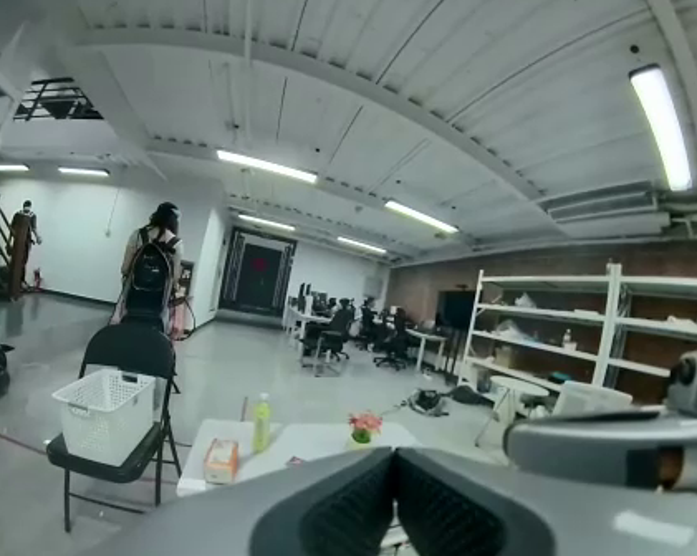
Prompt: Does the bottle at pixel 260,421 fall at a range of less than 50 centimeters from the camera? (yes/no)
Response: No.

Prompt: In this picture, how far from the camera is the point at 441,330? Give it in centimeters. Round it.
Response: ~469 centimeters.

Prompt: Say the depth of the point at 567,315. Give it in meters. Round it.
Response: ~2.11 meters.

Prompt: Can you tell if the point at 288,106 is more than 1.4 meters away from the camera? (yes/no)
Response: Yes.

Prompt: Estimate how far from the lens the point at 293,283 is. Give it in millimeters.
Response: ~5628 millimeters.

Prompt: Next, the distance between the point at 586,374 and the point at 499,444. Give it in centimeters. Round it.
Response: ~150 centimeters.

